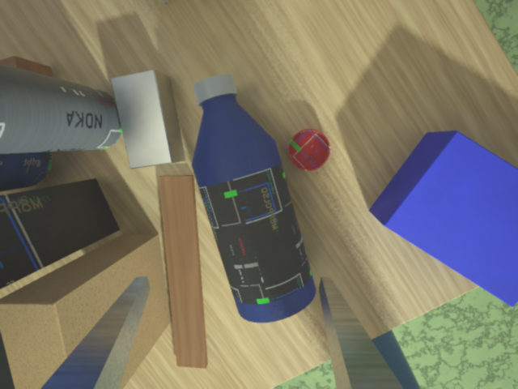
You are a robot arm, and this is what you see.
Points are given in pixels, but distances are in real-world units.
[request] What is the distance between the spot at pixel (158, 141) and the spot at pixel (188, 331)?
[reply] 186 millimetres
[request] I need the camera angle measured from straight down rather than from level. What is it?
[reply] 13°
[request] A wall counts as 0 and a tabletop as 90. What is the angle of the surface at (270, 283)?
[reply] 79°
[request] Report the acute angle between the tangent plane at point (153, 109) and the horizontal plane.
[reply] 0°
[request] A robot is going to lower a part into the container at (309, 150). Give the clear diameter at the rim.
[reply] 31 millimetres
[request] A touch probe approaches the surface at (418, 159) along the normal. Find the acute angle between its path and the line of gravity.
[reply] 90°
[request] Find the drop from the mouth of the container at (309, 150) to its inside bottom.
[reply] 11 millimetres
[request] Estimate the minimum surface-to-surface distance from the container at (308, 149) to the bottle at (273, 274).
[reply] 10 millimetres
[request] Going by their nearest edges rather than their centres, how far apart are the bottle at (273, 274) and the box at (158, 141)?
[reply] 20 millimetres
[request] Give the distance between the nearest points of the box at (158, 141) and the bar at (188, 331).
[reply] 10 millimetres
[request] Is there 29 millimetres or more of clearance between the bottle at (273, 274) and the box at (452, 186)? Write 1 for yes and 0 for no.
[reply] 1
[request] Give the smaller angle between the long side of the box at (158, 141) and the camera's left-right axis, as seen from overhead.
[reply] 82°
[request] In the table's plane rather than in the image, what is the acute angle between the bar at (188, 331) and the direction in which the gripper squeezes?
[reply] 87°
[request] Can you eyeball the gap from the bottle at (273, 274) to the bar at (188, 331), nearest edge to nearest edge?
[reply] 23 millimetres
